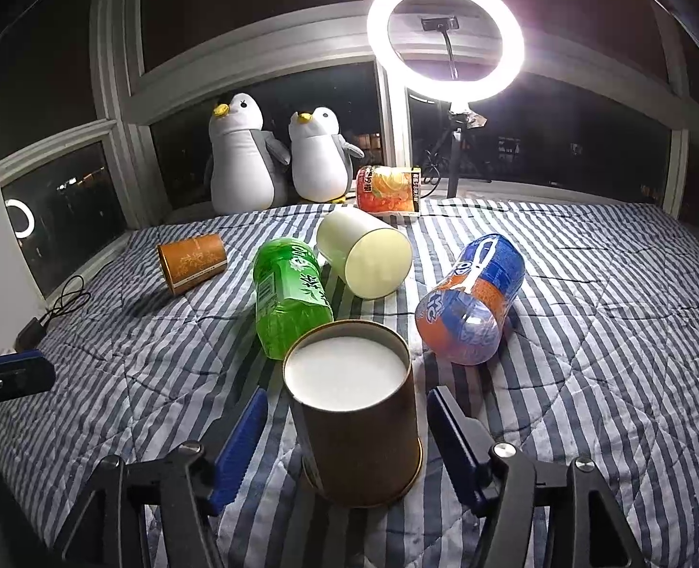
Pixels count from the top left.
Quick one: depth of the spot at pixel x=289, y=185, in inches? 25 in or so.
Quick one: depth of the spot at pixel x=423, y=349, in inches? 9 in or so.
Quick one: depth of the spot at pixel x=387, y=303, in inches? 11 in or so.
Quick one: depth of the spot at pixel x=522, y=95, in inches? 19 in or so.
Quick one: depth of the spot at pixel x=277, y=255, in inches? 10 in or so.
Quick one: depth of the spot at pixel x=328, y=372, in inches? 5 in or so.
